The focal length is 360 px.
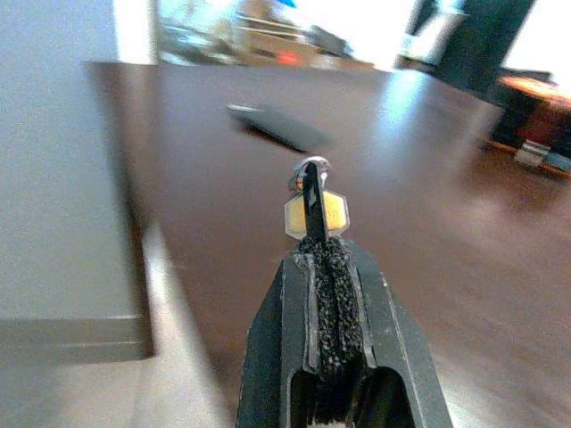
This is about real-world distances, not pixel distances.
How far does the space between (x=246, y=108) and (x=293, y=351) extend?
0.40 m

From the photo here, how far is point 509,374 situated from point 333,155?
0.803 ft

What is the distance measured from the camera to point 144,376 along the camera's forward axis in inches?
33.95

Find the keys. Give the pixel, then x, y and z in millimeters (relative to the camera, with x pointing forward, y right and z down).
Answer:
(335, 211), at (118, 16, 1)

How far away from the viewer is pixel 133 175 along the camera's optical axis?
0.907 ft

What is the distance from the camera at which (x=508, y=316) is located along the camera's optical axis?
216 mm

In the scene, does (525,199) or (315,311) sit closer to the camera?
(315,311)

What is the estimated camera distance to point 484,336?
19.9 cm

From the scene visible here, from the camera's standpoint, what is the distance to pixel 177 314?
6.95 inches

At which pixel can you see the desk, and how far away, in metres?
(401, 177), 0.359 metres

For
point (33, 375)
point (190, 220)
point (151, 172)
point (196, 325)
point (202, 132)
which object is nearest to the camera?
point (196, 325)

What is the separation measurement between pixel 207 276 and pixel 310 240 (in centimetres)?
11.7

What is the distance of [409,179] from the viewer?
1.173ft

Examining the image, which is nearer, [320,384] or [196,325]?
[320,384]

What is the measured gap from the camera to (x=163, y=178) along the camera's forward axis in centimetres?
28.0

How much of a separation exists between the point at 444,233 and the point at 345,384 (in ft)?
0.80

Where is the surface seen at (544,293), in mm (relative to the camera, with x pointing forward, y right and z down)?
(241, 173, 56)

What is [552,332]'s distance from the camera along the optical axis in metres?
0.21

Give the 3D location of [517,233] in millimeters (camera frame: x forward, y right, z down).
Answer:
(307, 198, 20)
